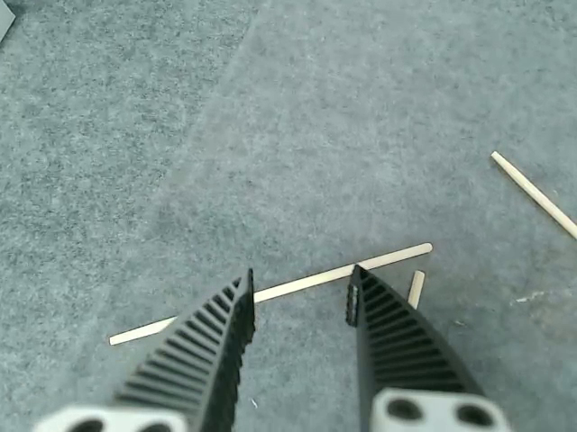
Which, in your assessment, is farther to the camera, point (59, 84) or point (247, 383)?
point (59, 84)

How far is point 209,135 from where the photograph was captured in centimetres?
27.0

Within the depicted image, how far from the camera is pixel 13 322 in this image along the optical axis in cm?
23.5

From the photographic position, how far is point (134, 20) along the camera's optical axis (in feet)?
0.98

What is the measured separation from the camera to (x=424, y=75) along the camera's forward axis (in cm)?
28.5

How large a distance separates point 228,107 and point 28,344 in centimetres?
18.7

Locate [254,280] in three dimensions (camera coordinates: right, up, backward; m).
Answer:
(-0.019, -0.038, -0.243)

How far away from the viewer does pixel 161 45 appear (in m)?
0.29

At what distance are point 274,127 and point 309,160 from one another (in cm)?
3.4

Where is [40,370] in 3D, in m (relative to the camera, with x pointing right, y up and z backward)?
(-0.138, -0.086, -0.228)

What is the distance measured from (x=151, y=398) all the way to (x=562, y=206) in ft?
0.89

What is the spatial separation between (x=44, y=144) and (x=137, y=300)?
0.12 metres

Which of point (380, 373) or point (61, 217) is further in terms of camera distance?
point (61, 217)

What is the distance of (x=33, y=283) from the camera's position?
242 millimetres

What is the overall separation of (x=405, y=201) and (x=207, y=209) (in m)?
0.12

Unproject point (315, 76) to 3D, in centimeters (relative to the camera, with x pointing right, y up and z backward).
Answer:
(2.0, 9.8, -28.4)

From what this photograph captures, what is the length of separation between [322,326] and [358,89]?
161 mm

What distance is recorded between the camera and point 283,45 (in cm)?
29.1

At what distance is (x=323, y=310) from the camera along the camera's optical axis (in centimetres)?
23.8

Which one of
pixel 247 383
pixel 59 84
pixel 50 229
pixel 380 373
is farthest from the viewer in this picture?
pixel 59 84

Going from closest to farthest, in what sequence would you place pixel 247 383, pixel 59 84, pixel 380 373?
pixel 380 373 → pixel 247 383 → pixel 59 84

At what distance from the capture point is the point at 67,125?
0.891 feet

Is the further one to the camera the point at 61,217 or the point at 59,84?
the point at 59,84
